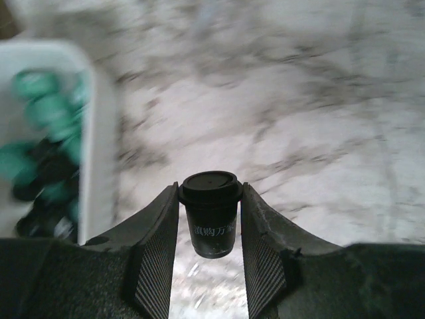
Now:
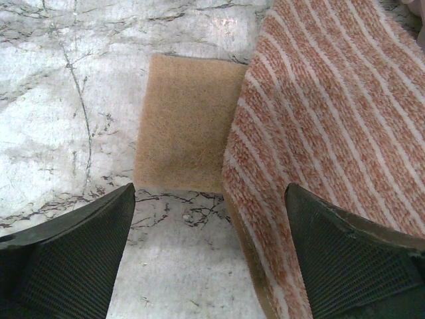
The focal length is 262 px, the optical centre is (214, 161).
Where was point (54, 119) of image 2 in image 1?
[365, 184]
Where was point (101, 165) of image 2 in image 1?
[404, 229]
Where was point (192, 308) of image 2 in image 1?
out of view
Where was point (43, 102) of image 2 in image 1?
[356, 168]
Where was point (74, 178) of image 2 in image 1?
[378, 234]
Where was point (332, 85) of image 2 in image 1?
out of view
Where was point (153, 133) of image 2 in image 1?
out of view
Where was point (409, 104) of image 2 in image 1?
out of view
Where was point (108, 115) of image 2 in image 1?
[414, 188]
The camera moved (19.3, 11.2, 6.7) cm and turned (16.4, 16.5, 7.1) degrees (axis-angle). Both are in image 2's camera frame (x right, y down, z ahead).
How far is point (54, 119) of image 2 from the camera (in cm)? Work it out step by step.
Same point in image 1: (365, 184)
Lens distortion: small
With the camera's turn undone = (365, 184) rotated by (-16.4, -16.5, -7.1) degrees = (288, 243)
Parallax in x = 288 − 54 = 234 px
Pixels from centre = 288 − 214 = 74 px
Depth = (focal length × move right − pixels from centre × move ahead) ÷ parallax = (262 × 19.3 − 74 × 6.7) ÷ 234 = (5056.6 − 495.8) ÷ 234 = 4560.8 ÷ 234 = 19.5 cm
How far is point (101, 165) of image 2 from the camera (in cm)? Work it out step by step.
Same point in image 1: (404, 229)
Lens distortion: small
With the camera's turn undone = (404, 229) rotated by (-16.4, -16.5, -7.1) degrees = (329, 280)
Parallax in x = 329 − 101 = 228 px
Pixels from centre = 329 − 214 = 115 px
Depth = (focal length × move right − pixels from centre × move ahead) ÷ parallax = (262 × 19.3 − 115 × 6.7) ÷ 228 = (5056.6 − 770.5) ÷ 228 = 4286.1 ÷ 228 = 18.8 cm
